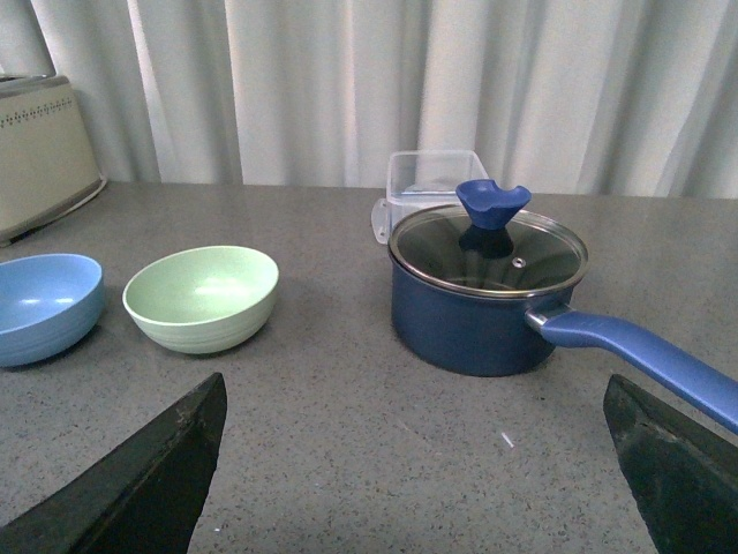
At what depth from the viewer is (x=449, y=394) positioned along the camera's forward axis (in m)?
0.37

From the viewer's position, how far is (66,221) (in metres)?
0.66

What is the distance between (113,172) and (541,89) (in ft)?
2.35

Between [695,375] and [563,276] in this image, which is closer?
[695,375]

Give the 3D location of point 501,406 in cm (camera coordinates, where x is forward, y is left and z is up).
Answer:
(35.5, -10.2, -9.6)

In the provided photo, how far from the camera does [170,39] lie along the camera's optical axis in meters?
0.66

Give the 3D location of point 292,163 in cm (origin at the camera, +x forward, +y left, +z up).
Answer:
(77.6, 13.1, 20.1)

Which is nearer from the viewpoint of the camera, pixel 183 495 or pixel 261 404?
pixel 183 495

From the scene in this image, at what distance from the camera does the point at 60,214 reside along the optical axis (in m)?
0.66

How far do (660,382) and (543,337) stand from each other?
3.36 inches

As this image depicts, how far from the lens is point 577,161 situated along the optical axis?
0.72 meters

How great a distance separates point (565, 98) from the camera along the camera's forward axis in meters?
0.68

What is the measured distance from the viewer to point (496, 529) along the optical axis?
27.2 cm

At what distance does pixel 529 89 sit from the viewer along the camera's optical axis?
69.3cm

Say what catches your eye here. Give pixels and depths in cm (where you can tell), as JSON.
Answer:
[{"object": "glass lid", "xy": [487, 289]}, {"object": "green bowl", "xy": [201, 298], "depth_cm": 46.0}, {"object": "long handle", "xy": [647, 359], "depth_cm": 25.8}, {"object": "blue bowl", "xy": [43, 305], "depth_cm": 44.9}]

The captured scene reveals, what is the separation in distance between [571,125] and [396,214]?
357 millimetres

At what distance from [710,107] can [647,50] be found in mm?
140

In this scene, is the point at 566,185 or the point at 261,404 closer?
the point at 261,404
